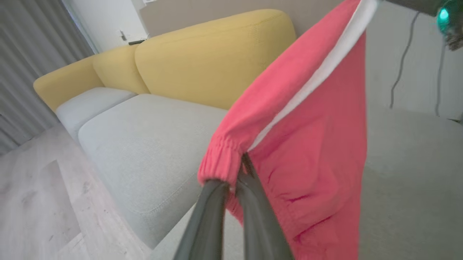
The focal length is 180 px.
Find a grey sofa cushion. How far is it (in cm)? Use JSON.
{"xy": [87, 105], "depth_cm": 149.0}
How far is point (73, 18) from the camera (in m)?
2.386
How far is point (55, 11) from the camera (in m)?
2.250
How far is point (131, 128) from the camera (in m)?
0.856
